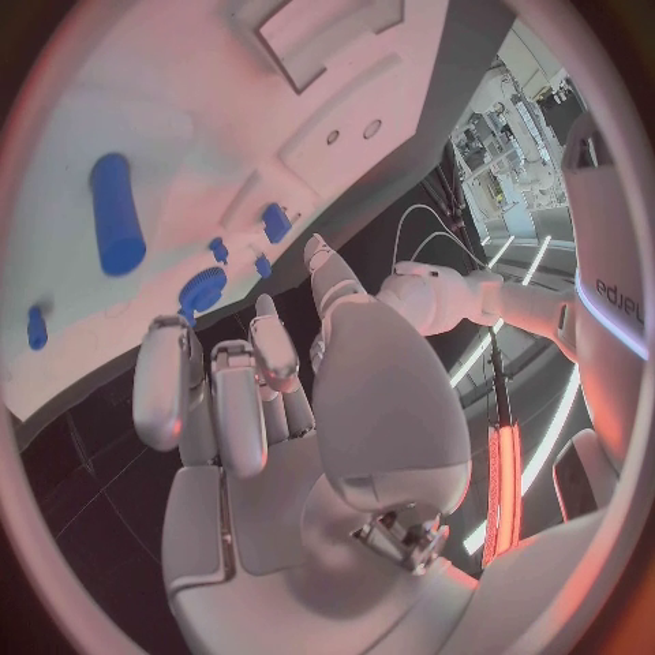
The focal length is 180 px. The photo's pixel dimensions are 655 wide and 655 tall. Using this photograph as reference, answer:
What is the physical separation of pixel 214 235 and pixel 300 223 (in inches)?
5.44

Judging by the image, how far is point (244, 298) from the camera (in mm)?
392

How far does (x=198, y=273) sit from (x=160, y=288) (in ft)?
0.148

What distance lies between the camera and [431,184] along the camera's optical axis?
0.547 m

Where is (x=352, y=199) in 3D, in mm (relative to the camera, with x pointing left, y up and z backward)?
(-58, 187, -304)

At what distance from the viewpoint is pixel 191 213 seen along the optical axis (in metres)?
0.101

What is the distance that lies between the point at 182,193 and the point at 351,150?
157 mm

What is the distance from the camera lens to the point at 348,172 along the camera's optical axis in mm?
197

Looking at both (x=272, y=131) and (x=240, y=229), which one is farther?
(x=240, y=229)

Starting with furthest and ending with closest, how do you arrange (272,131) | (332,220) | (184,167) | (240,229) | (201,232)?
(332,220)
(240,229)
(201,232)
(272,131)
(184,167)

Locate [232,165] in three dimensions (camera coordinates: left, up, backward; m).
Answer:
(0.058, 0.085, -0.095)

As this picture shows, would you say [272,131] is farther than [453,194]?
No

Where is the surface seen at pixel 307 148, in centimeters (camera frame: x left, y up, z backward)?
(1.0, 11.2, -11.8)

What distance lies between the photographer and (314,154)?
13.0cm

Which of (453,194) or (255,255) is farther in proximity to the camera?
(453,194)

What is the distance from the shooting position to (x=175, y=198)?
79 mm

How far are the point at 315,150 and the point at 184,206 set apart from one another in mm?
106

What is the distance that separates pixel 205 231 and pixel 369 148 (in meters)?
0.183

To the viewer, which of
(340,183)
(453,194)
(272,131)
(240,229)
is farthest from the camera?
(453,194)

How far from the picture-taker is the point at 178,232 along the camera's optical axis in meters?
0.103

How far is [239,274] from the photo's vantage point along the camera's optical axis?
26.2 cm

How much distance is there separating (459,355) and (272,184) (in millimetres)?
1509

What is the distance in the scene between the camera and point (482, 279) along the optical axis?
34.2 cm
